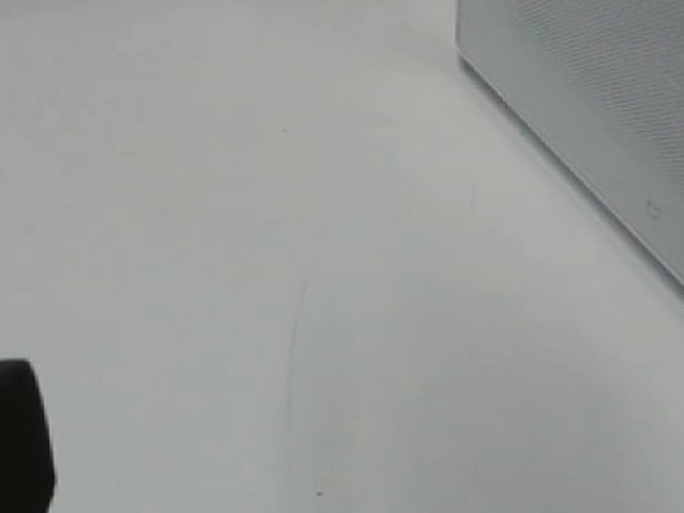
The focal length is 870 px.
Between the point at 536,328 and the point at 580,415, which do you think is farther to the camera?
the point at 536,328

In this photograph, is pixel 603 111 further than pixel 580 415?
Yes

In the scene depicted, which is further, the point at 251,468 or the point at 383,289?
the point at 383,289

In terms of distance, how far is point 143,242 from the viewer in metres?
0.472

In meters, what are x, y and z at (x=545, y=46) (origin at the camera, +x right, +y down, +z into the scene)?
(0.108, -0.111, 0.451)

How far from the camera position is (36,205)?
495mm

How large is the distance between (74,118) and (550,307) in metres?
0.308

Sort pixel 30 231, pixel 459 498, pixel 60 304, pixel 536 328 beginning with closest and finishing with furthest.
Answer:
pixel 459 498, pixel 536 328, pixel 60 304, pixel 30 231

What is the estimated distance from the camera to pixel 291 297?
44.3cm

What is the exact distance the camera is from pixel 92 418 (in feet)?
1.340

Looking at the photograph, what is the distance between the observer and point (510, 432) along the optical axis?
388mm

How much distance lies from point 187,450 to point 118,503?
3.4 cm

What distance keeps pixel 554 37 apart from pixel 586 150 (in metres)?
0.062

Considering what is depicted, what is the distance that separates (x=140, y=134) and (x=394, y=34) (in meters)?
0.177

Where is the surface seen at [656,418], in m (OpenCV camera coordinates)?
(0.141, 0.072, 0.387)

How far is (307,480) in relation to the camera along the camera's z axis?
38.2cm

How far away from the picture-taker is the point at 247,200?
0.486m

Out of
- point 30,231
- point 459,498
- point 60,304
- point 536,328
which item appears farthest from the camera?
point 30,231

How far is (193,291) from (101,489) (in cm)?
10.6

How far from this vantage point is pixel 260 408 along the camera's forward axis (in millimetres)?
405

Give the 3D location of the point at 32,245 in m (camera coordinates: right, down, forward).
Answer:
(-0.164, -0.006, 0.477)

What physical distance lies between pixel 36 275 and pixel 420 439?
21.8 centimetres

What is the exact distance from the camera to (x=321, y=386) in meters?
0.409
